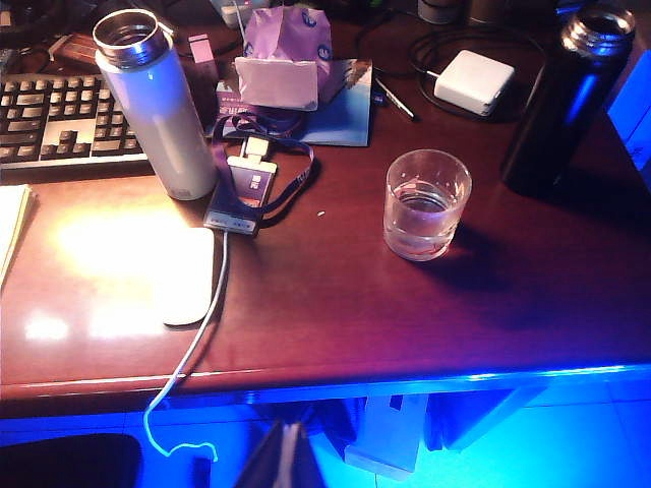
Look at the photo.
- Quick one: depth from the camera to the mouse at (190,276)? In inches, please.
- 19.0 inches
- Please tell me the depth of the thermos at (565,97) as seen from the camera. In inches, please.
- 16.6 inches
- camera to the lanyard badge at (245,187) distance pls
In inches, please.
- 21.2 inches
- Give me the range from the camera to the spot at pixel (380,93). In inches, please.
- 24.6 inches
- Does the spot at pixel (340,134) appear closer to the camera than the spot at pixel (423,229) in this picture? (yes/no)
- No
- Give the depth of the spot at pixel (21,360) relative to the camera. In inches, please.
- 17.6 inches
